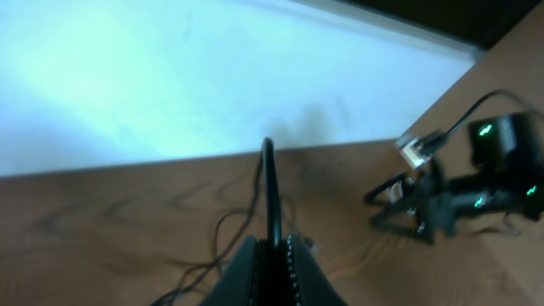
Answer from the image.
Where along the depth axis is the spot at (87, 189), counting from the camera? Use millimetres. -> 485 mm
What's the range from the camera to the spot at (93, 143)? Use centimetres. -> 47.0 cm
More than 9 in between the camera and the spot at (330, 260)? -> yes
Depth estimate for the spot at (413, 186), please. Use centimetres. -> 36.1 cm
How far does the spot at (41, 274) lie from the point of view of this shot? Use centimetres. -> 38.6 cm
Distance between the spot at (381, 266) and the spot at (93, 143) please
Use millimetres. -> 653 mm
